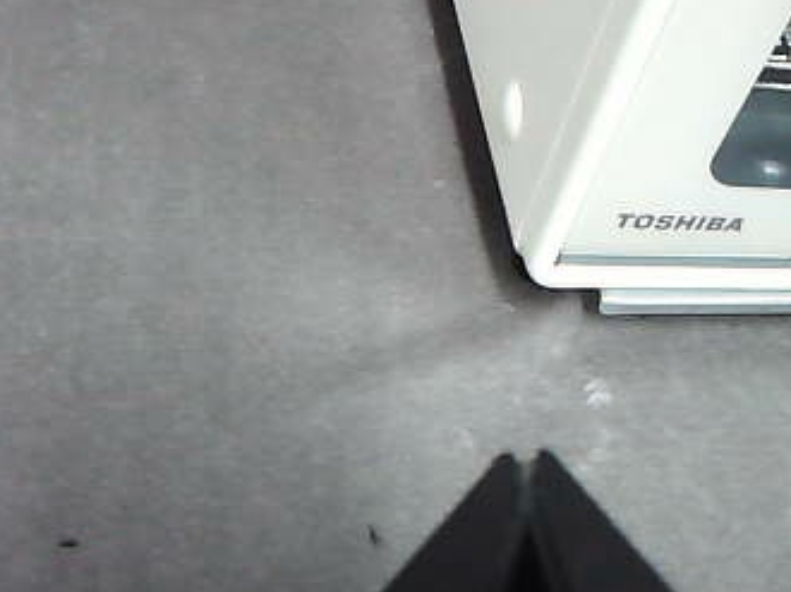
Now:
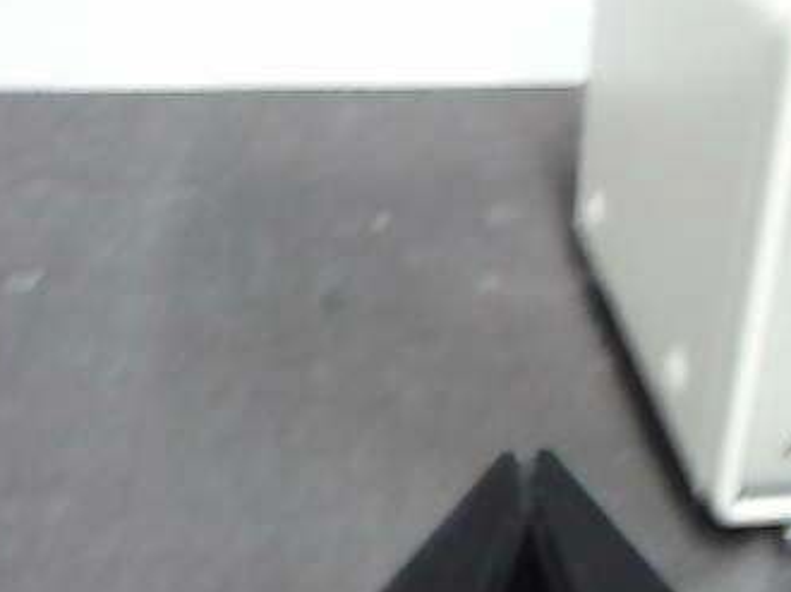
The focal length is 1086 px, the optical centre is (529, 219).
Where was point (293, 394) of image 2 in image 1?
[49, 53]
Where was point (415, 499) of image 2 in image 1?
[189, 207]
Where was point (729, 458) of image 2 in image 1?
[558, 222]
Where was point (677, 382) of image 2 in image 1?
[512, 123]
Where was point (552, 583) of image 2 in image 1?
on the gripper
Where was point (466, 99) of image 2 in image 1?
out of view
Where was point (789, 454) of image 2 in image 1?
[622, 224]
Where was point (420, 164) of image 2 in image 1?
out of view
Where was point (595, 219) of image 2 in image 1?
out of view
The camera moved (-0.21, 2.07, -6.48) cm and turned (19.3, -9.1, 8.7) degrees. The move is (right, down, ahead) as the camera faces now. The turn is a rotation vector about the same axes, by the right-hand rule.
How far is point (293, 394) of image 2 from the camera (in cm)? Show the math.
In image 1: (49, 53)
Lens distortion: small
Corrected for the turn = (49, 53) rotated by (-19.3, 9.1, -8.7) degrees = (247, 480)
Parallax in y = 480 - 394 = 86 px
Pixels from centre = 480 - 219 = 261 px
Depth = (focal length × move down - pixels from centre × move ahead) / parallax = (1086 × 2.07 - 261 × (-6.48)) / 86 = (2248.02 - (-1691.28)) / 86 = 3939.3 / 86 = 45.8 cm
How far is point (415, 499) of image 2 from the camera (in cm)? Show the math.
In image 1: (189, 207)
Lens distortion: small
Corrected for the turn = (189, 207) rotated by (-19.3, 9.1, -8.7) degrees = (387, 620)
Parallax in y = 620 - 499 = 121 px
Pixels from centre = 620 - 219 = 401 px
Depth = (focal length × move down - pixels from centre × move ahead) / parallax = (1086 × 2.07 - 401 × (-6.48)) / 121 = (2248.02 - (-2598.48)) / 121 = 4846.5 / 121 = 40.1 cm
